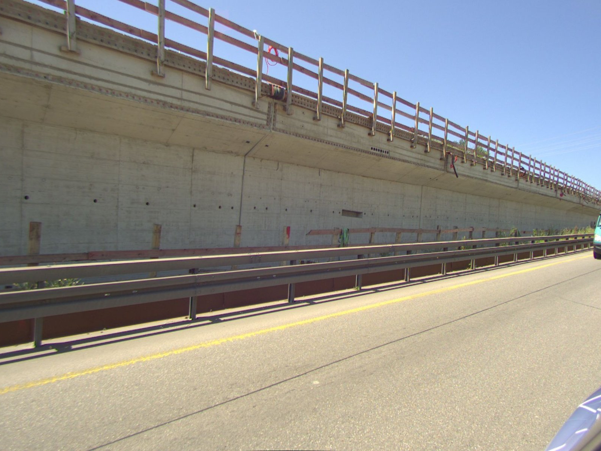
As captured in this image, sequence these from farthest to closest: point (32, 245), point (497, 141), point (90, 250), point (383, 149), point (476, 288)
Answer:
point (497, 141), point (383, 149), point (476, 288), point (32, 245), point (90, 250)

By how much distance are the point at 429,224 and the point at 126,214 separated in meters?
13.9

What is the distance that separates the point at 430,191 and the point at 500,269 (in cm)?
658

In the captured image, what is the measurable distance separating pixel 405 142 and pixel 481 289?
7.22 m

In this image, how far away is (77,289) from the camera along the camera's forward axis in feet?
21.4

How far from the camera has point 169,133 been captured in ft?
28.4

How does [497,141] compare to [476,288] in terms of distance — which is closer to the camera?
[476,288]

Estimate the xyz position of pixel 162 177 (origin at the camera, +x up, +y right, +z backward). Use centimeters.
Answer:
(110, -332, -889)

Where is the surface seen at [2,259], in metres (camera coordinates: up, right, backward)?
(-0.51, -4.69, -5.76)

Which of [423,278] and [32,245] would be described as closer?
[32,245]

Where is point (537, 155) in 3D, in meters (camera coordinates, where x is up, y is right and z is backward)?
(4.52, 15.90, -25.34)

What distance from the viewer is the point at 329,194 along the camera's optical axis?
13.0 m

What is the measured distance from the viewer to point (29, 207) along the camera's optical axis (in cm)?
714

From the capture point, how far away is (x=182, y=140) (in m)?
9.05

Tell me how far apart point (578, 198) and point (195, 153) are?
39.2 m

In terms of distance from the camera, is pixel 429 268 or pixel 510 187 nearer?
pixel 429 268

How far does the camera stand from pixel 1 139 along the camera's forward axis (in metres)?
6.78

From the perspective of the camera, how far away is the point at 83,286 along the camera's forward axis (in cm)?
657

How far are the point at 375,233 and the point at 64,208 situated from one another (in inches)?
424

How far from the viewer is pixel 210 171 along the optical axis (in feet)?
32.1

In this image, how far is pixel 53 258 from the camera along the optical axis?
6.25 metres

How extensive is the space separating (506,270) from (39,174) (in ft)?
41.7

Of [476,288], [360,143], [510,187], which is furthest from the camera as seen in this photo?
[510,187]
